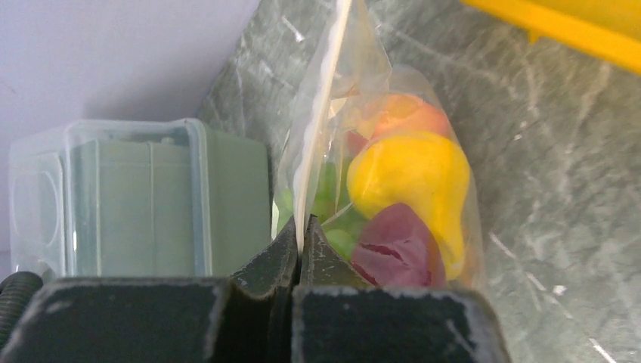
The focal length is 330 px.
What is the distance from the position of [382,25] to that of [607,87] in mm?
194

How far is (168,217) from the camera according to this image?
305 millimetres

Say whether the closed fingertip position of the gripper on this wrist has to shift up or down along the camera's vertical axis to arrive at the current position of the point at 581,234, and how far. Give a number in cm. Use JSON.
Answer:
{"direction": "down", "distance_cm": 2.0}

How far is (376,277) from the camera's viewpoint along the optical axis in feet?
0.516

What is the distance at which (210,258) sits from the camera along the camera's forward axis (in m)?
0.318

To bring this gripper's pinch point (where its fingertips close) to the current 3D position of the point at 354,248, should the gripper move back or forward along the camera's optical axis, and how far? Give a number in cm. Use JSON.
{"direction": "forward", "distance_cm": 1.9}

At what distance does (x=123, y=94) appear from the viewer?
1.366 ft

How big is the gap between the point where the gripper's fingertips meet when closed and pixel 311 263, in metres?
0.059

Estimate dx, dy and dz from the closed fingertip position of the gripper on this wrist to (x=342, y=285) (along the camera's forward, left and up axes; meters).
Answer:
(-0.074, -0.011, -0.006)

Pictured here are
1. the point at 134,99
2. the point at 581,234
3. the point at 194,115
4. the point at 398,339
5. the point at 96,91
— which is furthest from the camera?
the point at 194,115

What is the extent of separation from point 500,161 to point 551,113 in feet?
0.164

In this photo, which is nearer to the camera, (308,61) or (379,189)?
(379,189)

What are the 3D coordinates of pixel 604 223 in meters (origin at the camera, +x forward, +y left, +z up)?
(0.232, -0.205, -0.029)

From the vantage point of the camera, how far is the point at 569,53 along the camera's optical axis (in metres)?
0.242

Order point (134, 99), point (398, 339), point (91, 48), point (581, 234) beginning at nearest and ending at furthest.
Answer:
point (398, 339)
point (581, 234)
point (91, 48)
point (134, 99)

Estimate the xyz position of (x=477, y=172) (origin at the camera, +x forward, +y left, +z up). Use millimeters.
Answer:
(280, -136, 9)

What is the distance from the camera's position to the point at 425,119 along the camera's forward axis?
20.7 cm

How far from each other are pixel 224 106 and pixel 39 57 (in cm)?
20.4

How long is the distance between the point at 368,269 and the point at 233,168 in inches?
9.26

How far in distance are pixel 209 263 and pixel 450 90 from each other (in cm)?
27.8

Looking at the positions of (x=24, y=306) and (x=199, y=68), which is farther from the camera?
(x=199, y=68)

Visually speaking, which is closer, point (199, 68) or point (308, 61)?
point (308, 61)

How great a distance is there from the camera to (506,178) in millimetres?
267

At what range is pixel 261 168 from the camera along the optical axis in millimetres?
400

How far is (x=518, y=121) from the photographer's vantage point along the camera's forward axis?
0.262m

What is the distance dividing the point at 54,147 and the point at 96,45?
0.155m

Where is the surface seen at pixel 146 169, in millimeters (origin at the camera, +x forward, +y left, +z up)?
(289, 154, 13)
